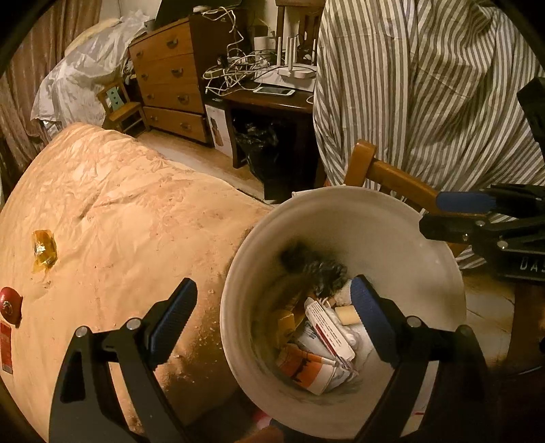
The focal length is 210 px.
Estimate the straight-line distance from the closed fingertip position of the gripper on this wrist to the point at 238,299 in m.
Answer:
0.057

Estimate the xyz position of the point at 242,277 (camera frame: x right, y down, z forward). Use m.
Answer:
(-0.029, 0.047, 0.179)

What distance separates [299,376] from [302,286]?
5.60 inches

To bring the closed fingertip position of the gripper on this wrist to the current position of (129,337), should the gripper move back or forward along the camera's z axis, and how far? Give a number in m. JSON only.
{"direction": "back", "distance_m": 0.069}

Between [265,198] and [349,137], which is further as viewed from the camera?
[265,198]

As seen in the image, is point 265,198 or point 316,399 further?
point 265,198

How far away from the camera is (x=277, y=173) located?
31.48 inches

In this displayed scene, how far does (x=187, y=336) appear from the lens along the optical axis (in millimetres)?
173

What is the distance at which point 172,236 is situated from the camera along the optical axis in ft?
0.730

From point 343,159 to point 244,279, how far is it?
0.564 m

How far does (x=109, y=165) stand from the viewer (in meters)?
0.316

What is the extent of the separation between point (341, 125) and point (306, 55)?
53.4cm

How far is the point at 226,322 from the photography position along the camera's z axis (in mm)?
150

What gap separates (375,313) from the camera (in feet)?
0.276

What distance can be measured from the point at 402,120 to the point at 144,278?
63.1 centimetres

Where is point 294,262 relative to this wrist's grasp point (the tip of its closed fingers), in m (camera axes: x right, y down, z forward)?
(0.028, 0.018, 0.155)

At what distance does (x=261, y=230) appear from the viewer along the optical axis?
7.62 inches

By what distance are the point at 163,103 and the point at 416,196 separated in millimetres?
1507

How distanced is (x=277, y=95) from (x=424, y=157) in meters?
0.561

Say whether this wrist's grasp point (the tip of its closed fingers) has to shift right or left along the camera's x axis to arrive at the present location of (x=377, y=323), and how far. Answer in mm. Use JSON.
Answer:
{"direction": "right", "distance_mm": 48}

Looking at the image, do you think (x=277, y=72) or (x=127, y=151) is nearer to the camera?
(x=127, y=151)

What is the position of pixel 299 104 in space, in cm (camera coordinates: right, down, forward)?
(8.6, -41.7, 63.4)

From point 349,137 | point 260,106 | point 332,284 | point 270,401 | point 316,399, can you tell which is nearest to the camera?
point 270,401

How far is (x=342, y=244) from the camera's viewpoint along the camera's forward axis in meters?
0.300

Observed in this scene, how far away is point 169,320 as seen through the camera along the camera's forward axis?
0.265 feet

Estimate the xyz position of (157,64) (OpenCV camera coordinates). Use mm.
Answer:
(-710, -975, 830)

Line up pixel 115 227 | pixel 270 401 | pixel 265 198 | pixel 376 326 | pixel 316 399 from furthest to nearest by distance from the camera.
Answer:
pixel 265 198 → pixel 115 227 → pixel 316 399 → pixel 270 401 → pixel 376 326
